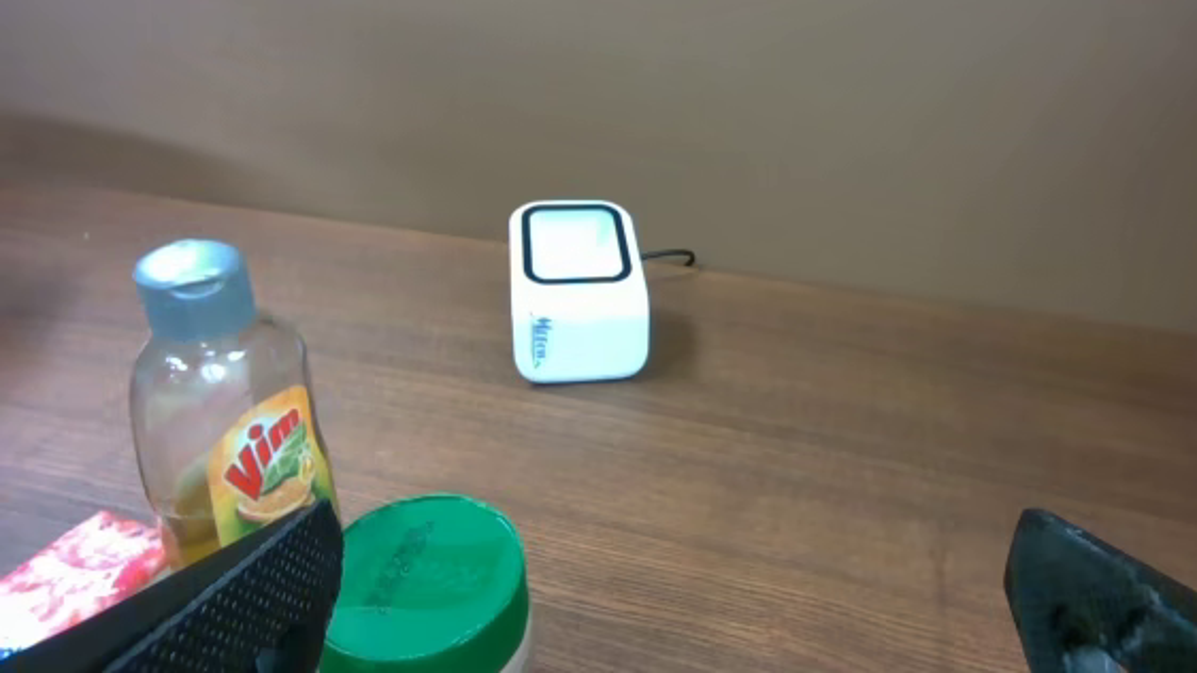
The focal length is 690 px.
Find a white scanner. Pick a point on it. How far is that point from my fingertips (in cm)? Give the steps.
Where the fingertips would meet: pixel (673, 541), depth ≈ 9.5 cm
White scanner: pixel (580, 290), depth ≈ 44.8 cm
Forward = object depth - fingertip depth = 44.8 - 9.5 = 35.3 cm
Right of the fingertips ≈ -6.1 cm
Down from the fingertips ≈ -3.3 cm
Total distance = √(forward² + right² + down²) = √(35.3² + (-6.1)² + (-3.3)²) = 36.0 cm
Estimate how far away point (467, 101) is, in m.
0.628
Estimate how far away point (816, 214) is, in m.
0.604
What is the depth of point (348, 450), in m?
0.386
